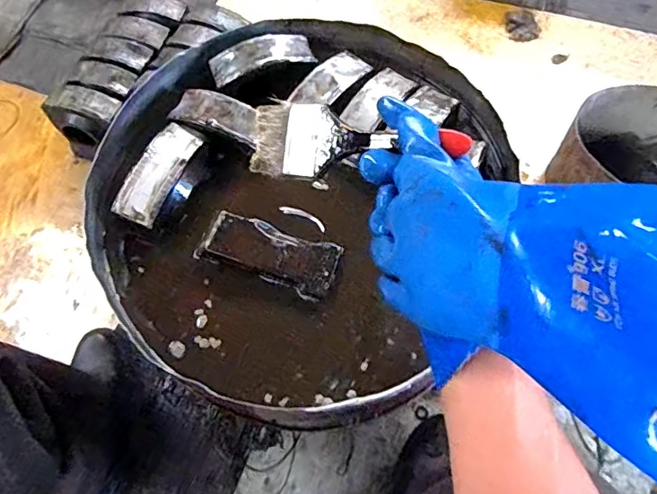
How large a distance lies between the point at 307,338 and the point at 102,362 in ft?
1.531

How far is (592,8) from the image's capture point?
1353 mm

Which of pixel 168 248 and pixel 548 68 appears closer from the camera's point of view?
pixel 168 248

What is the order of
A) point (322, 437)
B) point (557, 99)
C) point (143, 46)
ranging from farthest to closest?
point (557, 99) > point (143, 46) > point (322, 437)

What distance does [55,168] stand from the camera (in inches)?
44.88

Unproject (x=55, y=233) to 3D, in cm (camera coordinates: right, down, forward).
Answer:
(-57.6, -3.3, 108.1)

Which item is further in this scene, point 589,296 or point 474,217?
point 474,217

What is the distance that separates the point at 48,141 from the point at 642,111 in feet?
4.290

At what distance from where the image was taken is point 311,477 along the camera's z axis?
88.2cm

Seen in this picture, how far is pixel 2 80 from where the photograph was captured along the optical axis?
3.989 feet

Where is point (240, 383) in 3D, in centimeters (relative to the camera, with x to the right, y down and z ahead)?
(-10.4, 15.7, 62.5)

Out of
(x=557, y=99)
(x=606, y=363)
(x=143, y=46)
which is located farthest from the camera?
(x=557, y=99)

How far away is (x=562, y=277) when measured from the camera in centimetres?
27.5

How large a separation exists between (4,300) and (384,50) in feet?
2.835

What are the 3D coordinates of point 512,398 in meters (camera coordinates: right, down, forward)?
(0.119, 0.096, 0.350)

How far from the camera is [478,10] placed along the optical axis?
1.340 metres

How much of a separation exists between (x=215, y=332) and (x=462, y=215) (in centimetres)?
40.7

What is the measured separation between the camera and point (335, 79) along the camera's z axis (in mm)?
740

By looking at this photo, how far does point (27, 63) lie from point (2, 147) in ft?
0.851

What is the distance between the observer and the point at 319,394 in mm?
627

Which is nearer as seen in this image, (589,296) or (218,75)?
(589,296)

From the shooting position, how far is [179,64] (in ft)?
2.489

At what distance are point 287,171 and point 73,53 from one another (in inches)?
44.70
